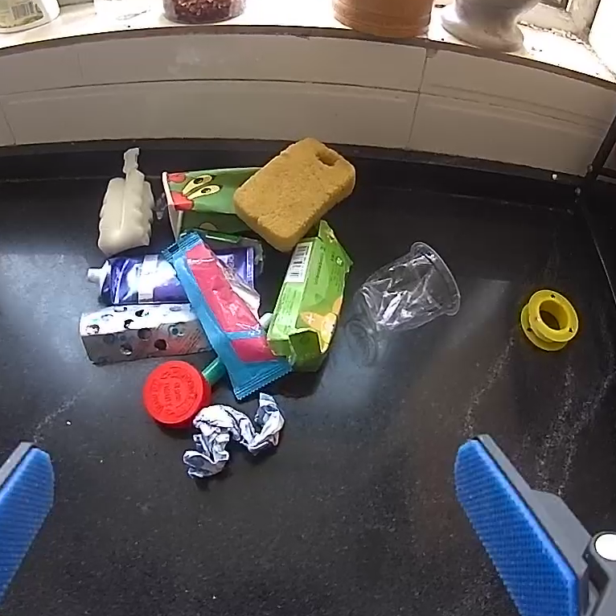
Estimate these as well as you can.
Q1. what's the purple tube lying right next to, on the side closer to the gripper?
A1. the silver box with dark spots

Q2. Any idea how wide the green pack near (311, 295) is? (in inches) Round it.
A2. The width across the green pack near (311, 295) works out to 2 inches.

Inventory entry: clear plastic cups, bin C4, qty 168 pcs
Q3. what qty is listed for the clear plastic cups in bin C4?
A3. 168 pcs

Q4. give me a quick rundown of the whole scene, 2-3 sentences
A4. A cluttered pile of packaging, a tube, a sponge and other small items sits on a black countertop, with a clear plastic cup and a yellow spool off to the right. Behind it is a white tiled wall with a bright sill holding pots and jars. Two blue-padded gripper fingers show at the lower edges.

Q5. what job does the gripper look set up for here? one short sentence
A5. It looks set to pick up or sort a pile of mixed household items and wrappers.

